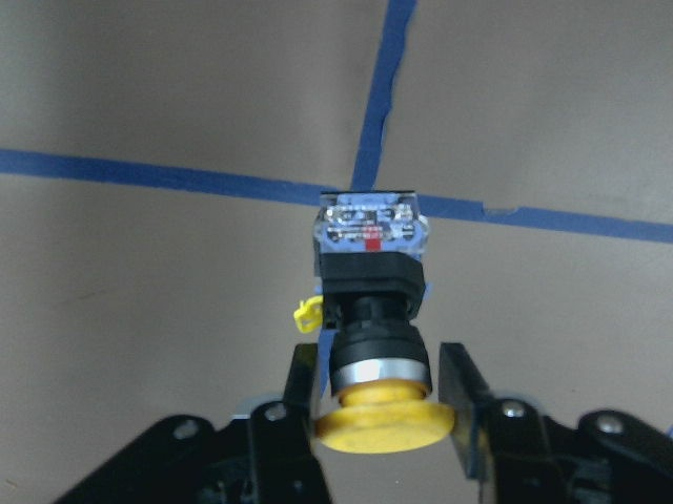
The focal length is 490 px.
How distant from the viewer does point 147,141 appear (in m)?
0.18

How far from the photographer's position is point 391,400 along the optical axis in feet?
0.41

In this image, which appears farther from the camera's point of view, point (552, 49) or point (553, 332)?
point (553, 332)

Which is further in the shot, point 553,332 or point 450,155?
point 553,332

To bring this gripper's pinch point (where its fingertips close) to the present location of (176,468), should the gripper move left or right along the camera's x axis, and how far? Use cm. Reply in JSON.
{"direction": "left", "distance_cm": 4.5}

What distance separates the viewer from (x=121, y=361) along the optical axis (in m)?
0.25

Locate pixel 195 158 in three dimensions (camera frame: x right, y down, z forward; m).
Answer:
(-0.058, -0.036, 0.189)

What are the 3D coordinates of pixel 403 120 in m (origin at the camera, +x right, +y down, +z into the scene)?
(0.022, -0.050, 0.189)

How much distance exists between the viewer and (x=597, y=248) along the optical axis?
23.5cm

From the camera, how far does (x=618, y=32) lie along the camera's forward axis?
0.18 metres

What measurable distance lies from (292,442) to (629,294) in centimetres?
22.3

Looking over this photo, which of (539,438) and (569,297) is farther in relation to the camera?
(569,297)

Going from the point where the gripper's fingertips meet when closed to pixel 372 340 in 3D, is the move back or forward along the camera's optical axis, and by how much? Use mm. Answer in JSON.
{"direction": "back", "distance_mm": 27}

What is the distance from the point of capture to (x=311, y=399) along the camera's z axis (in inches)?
4.99

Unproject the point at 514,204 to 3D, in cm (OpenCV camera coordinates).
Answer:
(7.4, -2.0, 21.6)

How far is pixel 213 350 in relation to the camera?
24.7cm

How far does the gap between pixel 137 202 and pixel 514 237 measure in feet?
0.54

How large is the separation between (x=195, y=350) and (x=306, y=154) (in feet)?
0.39

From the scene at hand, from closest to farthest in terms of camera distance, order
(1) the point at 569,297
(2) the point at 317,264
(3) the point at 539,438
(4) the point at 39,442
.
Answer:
(3) the point at 539,438 < (2) the point at 317,264 < (1) the point at 569,297 < (4) the point at 39,442

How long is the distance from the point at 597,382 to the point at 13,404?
0.33 metres

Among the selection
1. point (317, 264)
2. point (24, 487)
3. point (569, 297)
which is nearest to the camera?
point (317, 264)

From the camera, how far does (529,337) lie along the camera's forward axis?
265 millimetres

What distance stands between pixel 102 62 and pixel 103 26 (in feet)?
0.04

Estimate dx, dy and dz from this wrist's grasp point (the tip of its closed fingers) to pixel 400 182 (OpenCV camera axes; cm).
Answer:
(1.1, -6.7, 4.5)

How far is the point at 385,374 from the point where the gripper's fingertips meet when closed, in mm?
34

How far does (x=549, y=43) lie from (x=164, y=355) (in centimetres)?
21.9

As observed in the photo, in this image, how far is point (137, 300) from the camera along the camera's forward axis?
22.5 centimetres
